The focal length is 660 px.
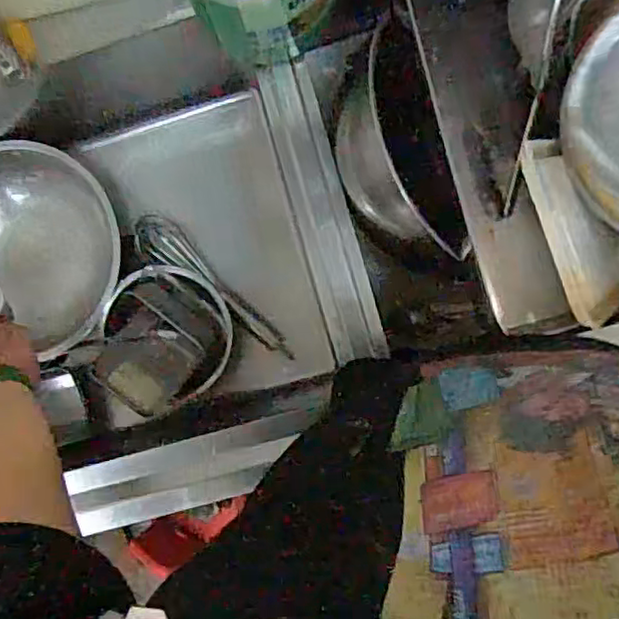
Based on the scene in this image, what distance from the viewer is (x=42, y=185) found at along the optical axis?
34.30 inches

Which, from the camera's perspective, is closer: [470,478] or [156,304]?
[470,478]

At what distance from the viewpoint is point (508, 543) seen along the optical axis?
0.262 metres

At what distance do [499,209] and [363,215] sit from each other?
0.138 meters

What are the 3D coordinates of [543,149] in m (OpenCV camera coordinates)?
(0.218, -0.150, 0.639)

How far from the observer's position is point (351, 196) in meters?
0.654

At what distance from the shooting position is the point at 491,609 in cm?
24.1

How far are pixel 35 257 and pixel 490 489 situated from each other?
0.784m

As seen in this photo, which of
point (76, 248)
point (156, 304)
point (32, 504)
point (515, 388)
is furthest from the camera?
point (76, 248)

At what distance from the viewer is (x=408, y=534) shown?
279 millimetres

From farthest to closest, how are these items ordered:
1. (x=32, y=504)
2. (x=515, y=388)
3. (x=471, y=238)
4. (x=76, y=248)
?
(x=76, y=248) → (x=471, y=238) → (x=32, y=504) → (x=515, y=388)

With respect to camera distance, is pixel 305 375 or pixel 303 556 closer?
pixel 303 556

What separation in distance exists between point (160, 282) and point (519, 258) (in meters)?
0.420

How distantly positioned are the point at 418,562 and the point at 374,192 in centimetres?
44.1

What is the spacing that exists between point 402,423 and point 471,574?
0.308ft

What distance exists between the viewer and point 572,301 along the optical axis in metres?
0.642

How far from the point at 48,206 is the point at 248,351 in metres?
0.344

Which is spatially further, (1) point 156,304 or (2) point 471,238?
(1) point 156,304

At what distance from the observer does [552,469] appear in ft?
0.917

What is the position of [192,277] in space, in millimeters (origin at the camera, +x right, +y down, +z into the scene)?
(-150, -40, 830)

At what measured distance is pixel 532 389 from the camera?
1.068 feet

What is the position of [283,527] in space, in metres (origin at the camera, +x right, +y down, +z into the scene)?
(-0.012, 0.098, 0.292)

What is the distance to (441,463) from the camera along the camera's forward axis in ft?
0.995
